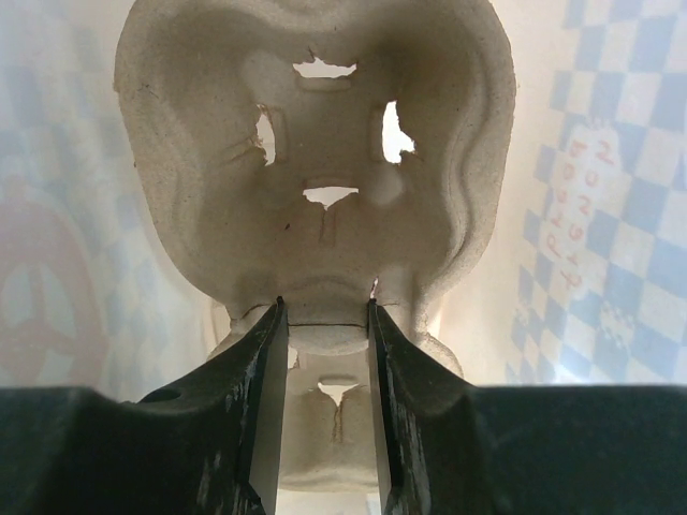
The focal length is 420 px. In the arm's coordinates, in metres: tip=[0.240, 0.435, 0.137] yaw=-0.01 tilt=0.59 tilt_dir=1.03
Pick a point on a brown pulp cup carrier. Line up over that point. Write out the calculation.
Brown pulp cup carrier: at (322, 129)
Spot straight below the gripper: (329, 315)
Gap right in the picture ~ 0.007 m
Gap up in the picture ~ 0.061 m
Picture right, in the arm's axes = (cos(yaw), sin(yaw)) = (cos(-0.01), sin(-0.01)) = (1.000, -0.010)
Picture up, in the arm's axes = (-sin(yaw), cos(yaw)) = (0.010, 1.000)
Move = gap right * picture right + gap up * picture up = 0.007 * (1.000, -0.010) + 0.061 * (0.010, 1.000) = (0.008, 0.061) m
Target = tip + move = (0.240, 0.435) + (0.008, 0.061) = (0.248, 0.496) m
Distance to move = sqrt(0.008**2 + 0.061**2) = 0.062 m
Lined up before the move (within 0.02 m)? 0.062 >= 0.02, so no
